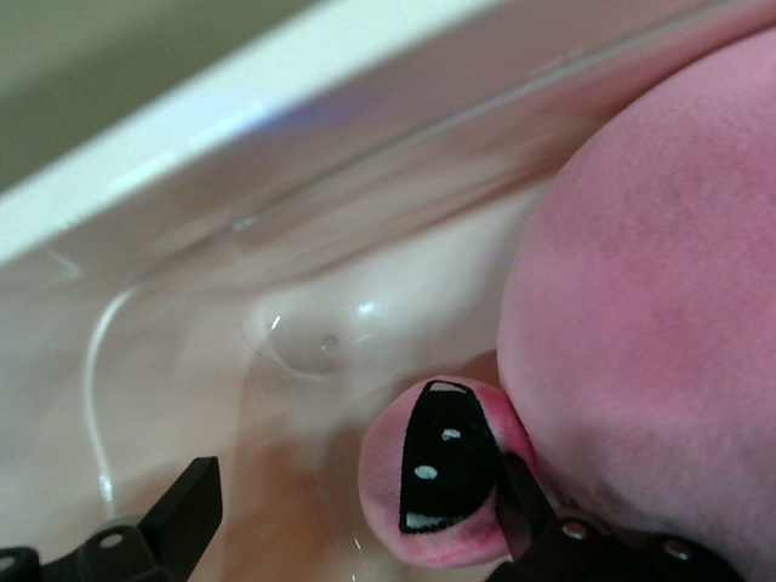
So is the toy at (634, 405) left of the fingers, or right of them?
right
